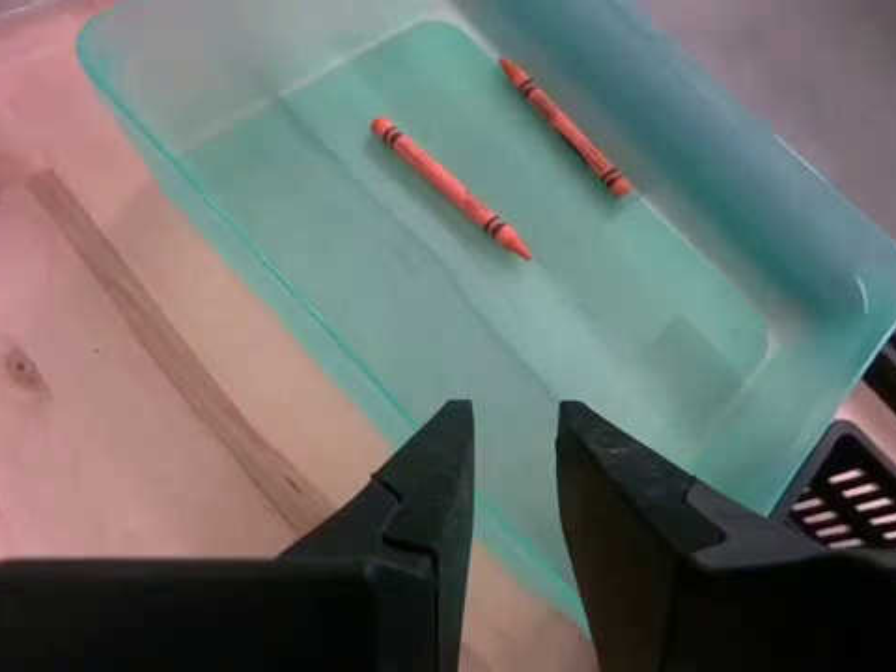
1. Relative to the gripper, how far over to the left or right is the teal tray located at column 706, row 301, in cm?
Right by 9.9 centimetres
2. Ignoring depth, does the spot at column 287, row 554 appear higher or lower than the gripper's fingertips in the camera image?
Lower
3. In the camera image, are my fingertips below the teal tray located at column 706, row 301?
Yes
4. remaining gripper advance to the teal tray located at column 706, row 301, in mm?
Approx. 172 millimetres
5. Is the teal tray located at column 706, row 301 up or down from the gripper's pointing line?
Down
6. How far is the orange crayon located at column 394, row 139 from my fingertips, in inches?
Approx. 7.6 inches
